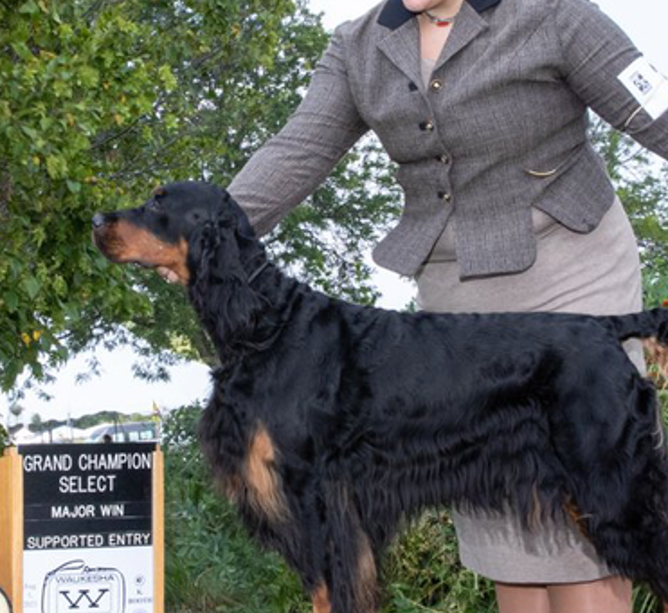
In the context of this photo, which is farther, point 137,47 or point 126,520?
point 137,47

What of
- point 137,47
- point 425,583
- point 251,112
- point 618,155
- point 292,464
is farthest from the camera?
point 618,155

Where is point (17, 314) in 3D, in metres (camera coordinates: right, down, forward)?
(-1.50, 0.04, 6.29)

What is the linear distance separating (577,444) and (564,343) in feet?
0.71

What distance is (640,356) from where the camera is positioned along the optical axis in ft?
9.78

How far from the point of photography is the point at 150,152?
28.2 ft

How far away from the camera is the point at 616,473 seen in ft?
8.87

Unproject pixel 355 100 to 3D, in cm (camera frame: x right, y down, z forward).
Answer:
(5, -50, 323)

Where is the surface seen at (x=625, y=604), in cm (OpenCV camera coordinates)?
(73, 74, 323)

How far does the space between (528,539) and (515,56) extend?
1112 mm

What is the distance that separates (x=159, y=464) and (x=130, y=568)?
25cm

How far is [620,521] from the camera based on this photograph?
2716 millimetres

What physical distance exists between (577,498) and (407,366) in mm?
455

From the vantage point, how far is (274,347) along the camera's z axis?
280cm

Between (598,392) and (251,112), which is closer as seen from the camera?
(598,392)

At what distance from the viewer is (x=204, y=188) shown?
2851 mm

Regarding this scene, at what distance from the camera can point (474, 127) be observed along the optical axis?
3009mm

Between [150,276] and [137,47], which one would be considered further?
[150,276]

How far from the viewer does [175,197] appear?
2856mm

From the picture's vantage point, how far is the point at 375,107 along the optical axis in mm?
3148

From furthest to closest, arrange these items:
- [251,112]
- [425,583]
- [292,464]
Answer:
[251,112], [425,583], [292,464]

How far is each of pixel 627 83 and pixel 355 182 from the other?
495 inches

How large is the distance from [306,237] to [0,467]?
475 inches
